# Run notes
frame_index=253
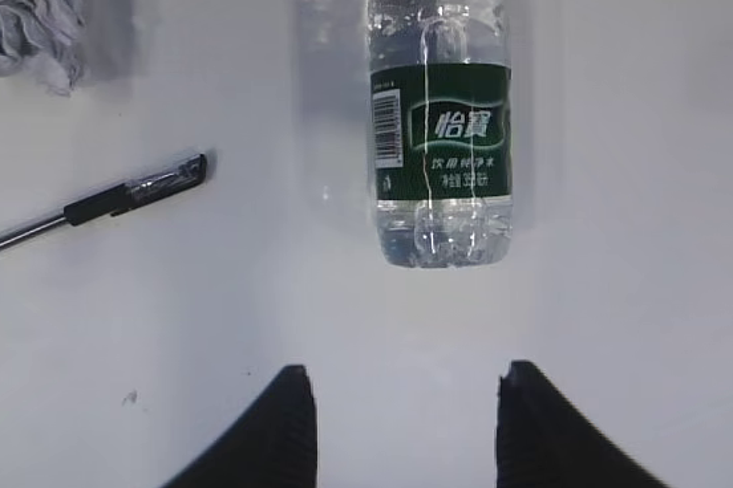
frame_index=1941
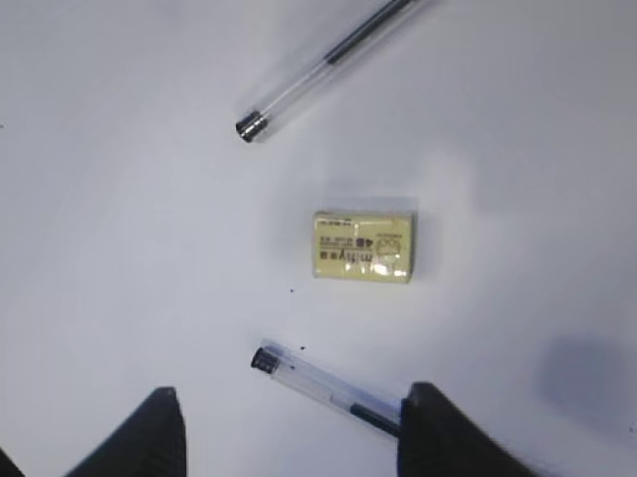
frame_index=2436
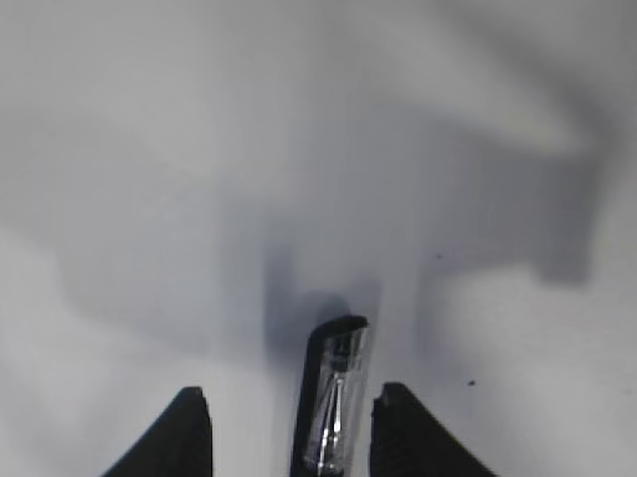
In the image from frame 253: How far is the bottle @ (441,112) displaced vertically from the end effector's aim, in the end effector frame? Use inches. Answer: Up: 0.6 in.
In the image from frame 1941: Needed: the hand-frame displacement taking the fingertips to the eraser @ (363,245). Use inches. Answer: Right: 1.0 in, up: 0.0 in, forward: 3.2 in.
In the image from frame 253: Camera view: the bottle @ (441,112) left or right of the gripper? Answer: Right.
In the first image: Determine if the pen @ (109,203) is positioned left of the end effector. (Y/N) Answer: Y.
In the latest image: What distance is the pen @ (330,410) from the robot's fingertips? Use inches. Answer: Approximately 0.9 in.
